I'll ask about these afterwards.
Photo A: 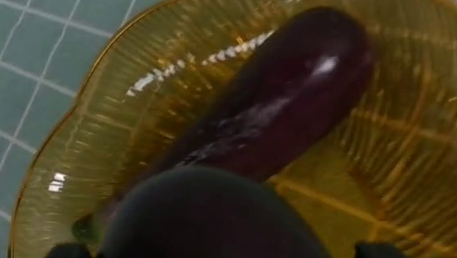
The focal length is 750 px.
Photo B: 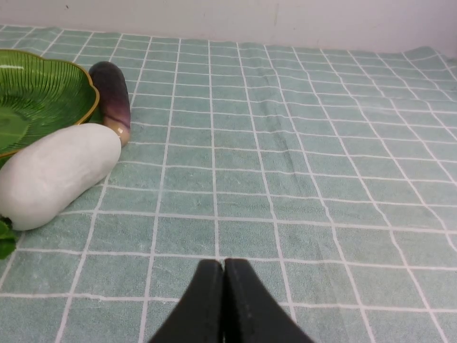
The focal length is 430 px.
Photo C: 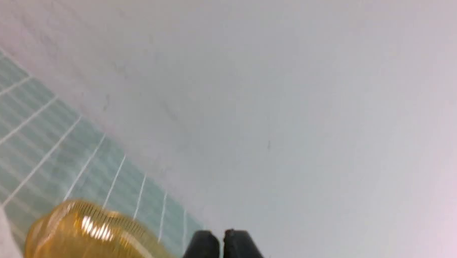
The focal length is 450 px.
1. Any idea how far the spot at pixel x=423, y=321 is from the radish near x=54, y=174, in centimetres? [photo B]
27.4
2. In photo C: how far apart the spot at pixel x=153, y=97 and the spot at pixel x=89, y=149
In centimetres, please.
12.0
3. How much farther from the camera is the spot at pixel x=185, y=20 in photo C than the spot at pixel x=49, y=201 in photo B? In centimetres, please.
32.2
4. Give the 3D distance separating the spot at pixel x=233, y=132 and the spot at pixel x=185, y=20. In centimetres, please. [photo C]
17.5
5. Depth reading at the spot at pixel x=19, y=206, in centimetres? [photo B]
28.8
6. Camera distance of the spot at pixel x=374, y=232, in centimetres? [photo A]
29.5
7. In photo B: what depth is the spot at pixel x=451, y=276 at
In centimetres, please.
33.2
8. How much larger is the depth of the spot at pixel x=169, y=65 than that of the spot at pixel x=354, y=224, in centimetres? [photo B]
26.0
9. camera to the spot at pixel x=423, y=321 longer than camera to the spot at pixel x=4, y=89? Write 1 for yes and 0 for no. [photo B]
0
